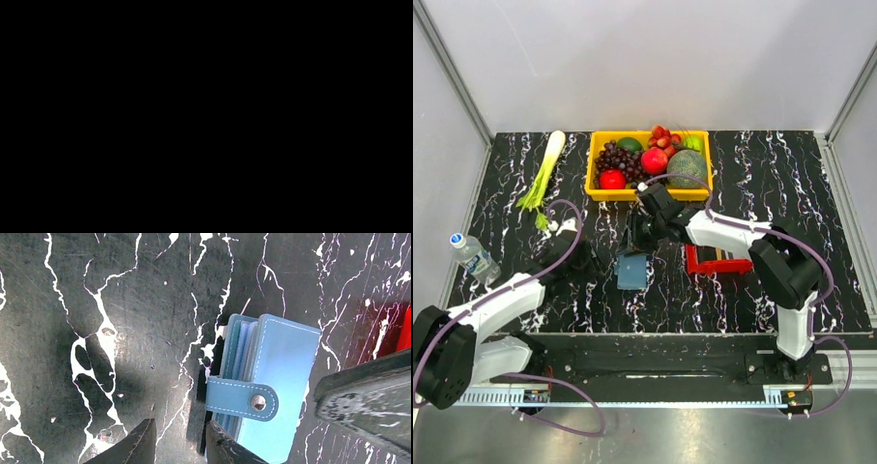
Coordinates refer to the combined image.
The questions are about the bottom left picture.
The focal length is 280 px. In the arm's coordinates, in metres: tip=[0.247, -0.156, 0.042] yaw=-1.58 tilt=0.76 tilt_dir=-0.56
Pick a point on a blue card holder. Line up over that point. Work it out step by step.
Blue card holder: pixel (275, 395)
Spot straight below the gripper: (156, 408)
Offset right in the picture ~ 0.054 m
Offset up in the picture ~ 0.014 m
Picture right, in the arm's axes = (cos(yaw), sin(yaw)) = (cos(-1.58), sin(-1.58)) = (-0.009, -1.000)
Picture up, in the arm's axes = (-sin(yaw), cos(yaw)) = (1.000, -0.009)
Move = offset right * picture right + offset up * picture up = 0.054 * (-0.009, -1.000) + 0.014 * (1.000, -0.009) = (0.014, -0.054) m
Goal = tip + move = (0.247, -0.156) + (0.014, -0.054) = (0.261, -0.210) m
Length of the move = sqrt(0.014**2 + (-0.054)**2) = 0.056 m
Already lined up (within 0.02 m)? 0.056 >= 0.02, so no
